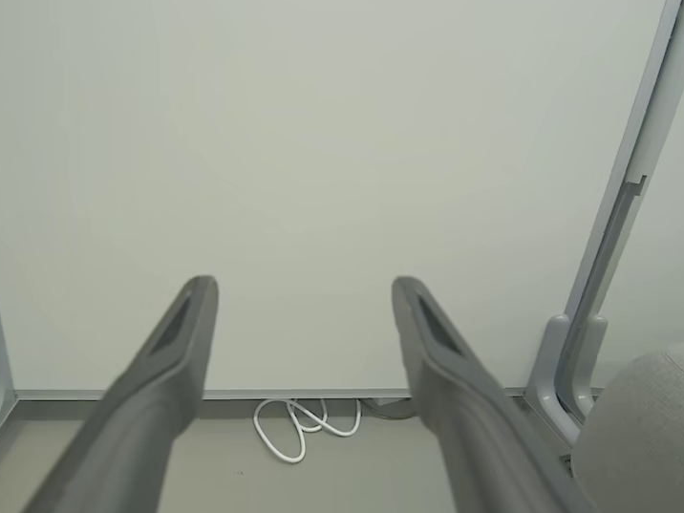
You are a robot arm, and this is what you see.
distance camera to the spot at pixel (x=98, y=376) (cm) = 75.1
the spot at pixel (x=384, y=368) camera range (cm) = 84.7
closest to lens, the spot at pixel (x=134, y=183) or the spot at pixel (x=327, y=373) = spot at pixel (x=134, y=183)
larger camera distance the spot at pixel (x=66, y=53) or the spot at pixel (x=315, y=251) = spot at pixel (x=315, y=251)
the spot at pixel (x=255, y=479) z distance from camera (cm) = 73.8
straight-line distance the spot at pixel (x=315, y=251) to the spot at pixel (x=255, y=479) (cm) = 37.7
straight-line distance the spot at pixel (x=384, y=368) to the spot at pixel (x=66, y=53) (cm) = 68.5
